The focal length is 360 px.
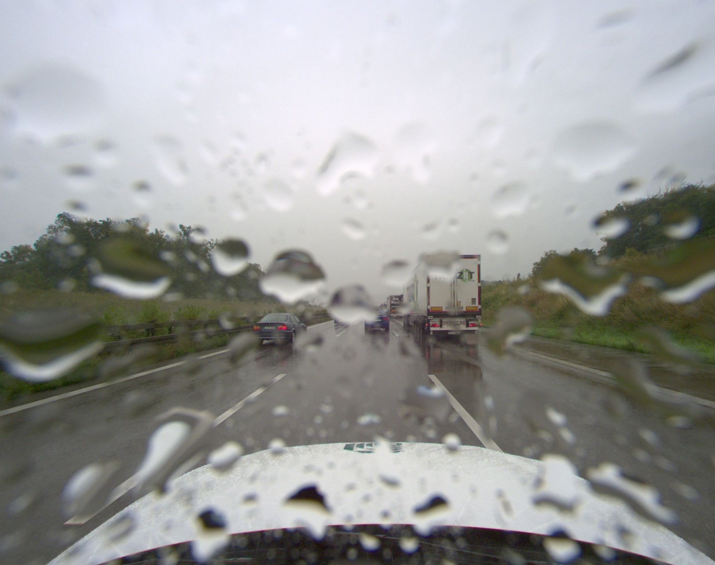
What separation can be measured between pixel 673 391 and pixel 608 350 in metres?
8.24

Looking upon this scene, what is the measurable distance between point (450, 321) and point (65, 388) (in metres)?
14.1

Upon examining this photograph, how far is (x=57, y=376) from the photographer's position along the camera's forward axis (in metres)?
7.56

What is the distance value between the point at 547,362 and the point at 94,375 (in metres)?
11.4

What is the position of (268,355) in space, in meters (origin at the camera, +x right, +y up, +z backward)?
(-3.76, -3.11, -15.19)

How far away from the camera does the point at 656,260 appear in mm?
21093

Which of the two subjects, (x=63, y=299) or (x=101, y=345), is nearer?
(x=101, y=345)

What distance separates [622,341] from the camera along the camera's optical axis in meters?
12.7

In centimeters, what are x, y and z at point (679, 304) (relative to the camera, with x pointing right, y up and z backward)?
(1311, -89, -1408)

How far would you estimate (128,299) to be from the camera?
2222 inches

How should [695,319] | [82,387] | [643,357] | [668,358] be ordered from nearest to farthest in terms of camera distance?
1. [82,387]
2. [668,358]
3. [643,357]
4. [695,319]

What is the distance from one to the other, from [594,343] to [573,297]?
12.2 metres

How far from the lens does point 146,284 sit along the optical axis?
258 ft

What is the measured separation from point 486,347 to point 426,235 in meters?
5.85

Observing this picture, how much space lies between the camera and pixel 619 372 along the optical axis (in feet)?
25.2

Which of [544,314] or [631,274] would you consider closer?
[631,274]

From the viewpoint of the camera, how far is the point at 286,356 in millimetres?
15325

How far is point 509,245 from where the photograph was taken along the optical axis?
16.6 m

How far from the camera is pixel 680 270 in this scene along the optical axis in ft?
54.8

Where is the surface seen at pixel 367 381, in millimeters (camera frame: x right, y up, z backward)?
(230, -2055, -7360)

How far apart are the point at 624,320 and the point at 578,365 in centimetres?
1136

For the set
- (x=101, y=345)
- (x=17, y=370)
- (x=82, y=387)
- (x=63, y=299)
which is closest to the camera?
(x=17, y=370)
